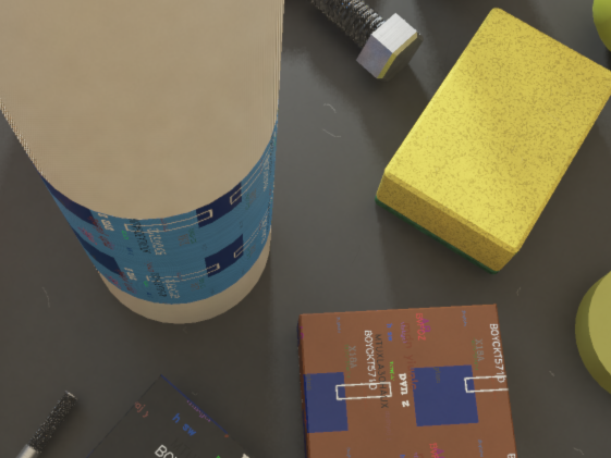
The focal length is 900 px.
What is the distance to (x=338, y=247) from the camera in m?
0.454

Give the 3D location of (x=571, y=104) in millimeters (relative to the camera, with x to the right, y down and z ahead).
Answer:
(129, -60, 441)

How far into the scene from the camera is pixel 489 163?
1.405 feet

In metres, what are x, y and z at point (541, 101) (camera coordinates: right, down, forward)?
(0.115, -0.062, 0.440)

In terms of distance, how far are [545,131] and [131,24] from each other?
280 millimetres

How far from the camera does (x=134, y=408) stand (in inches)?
15.55

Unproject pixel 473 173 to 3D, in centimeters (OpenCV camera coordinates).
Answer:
(7.9, -2.6, 42.6)

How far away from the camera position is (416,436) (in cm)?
39.7

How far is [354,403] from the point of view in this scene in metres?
0.401

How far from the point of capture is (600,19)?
1.544 feet

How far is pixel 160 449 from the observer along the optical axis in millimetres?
390

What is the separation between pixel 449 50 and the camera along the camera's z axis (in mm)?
493

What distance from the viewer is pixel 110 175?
10.05 inches
